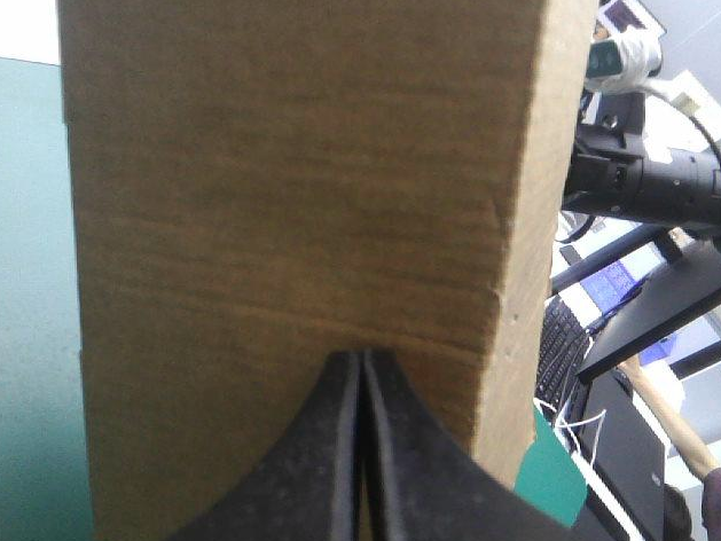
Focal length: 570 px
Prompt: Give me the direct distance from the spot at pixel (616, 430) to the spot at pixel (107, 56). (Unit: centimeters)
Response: 113.7

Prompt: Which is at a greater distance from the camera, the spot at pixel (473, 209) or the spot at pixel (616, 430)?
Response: spot at pixel (616, 430)

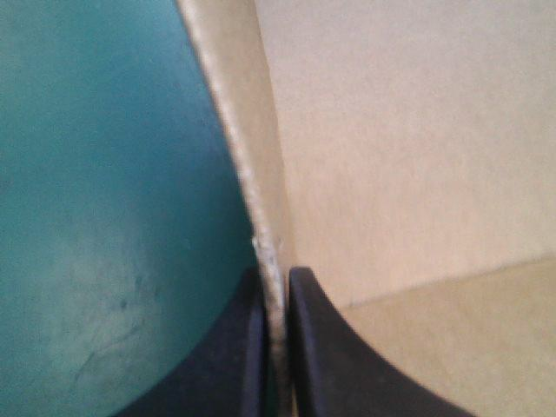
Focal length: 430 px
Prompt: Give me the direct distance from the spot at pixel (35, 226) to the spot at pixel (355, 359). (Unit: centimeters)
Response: 18.4

